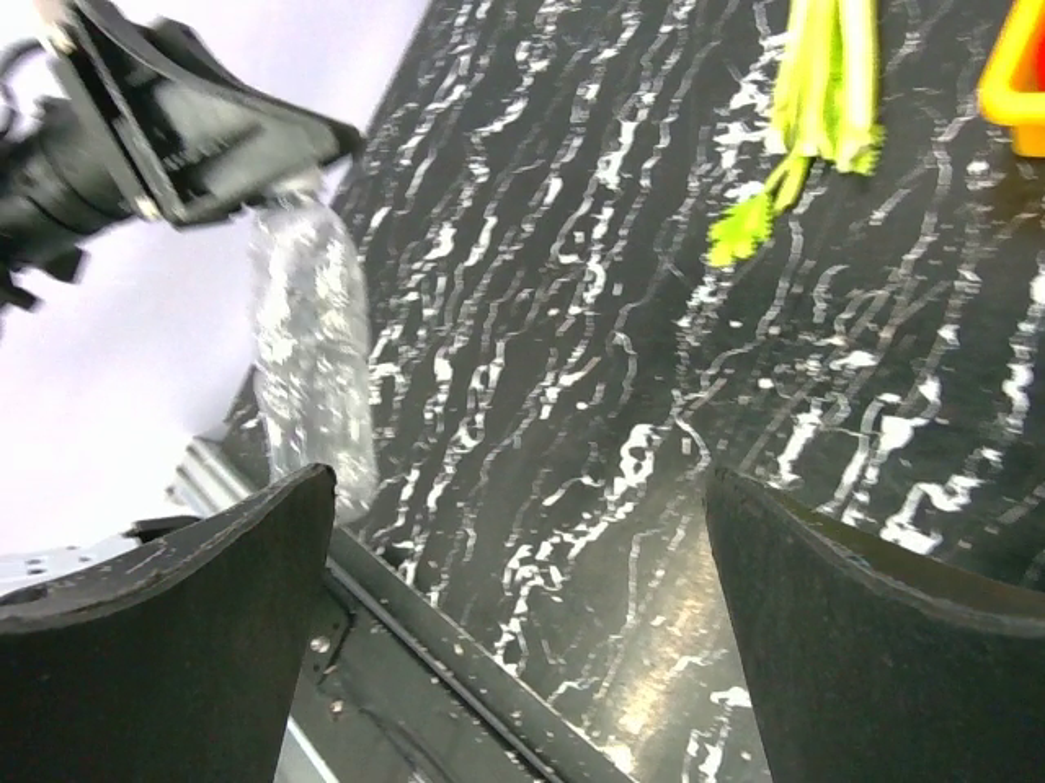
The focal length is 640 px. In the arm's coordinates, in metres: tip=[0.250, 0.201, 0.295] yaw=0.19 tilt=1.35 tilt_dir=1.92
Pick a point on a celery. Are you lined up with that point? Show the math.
Celery: at (825, 90)
Going straight down, the gripper lands at: (816, 598)
Gap right in the picture ≈ 0.072 m
Gap up in the picture ≈ 0.317 m
Picture right, in the arm's axes = (cos(yaw), sin(yaw)) = (cos(0.19), sin(0.19)) = (0.982, 0.189)
Picture up, in the arm's axes = (-sin(yaw), cos(yaw)) = (-0.189, 0.982)
Move = gap right * picture right + gap up * picture up = 0.072 * (0.982, 0.189) + 0.317 * (-0.189, 0.982) = (0.011, 0.325) m
Goal = tip + move = (0.250, 0.201) + (0.011, 0.325) = (0.261, 0.526) m
Distance to move = sqrt(0.011^2 + 0.325^2) = 0.325 m
Lined up (within 0.02 m)? 0.325 >= 0.02, so no
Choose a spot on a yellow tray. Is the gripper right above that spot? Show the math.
Yellow tray: at (1009, 97)
Going straight down, the gripper lands at: (816, 598)
Gap right in the picture ≈ 0.150 m
Gap up in the picture ≈ 0.222 m
Picture right, in the arm's axes = (cos(yaw), sin(yaw)) = (cos(0.19), sin(0.19)) = (0.982, 0.189)
Picture up, in the arm's axes = (-sin(yaw), cos(yaw)) = (-0.189, 0.982)
Move = gap right * picture right + gap up * picture up = 0.150 * (0.982, 0.189) + 0.222 * (-0.189, 0.982) = (0.105, 0.246) m
Goal = tip + move = (0.250, 0.201) + (0.105, 0.246) = (0.355, 0.447) m
Distance to move = sqrt(0.105^2 + 0.246^2) = 0.267 m
Lined up (within 0.02 m)? 0.267 >= 0.02, so no
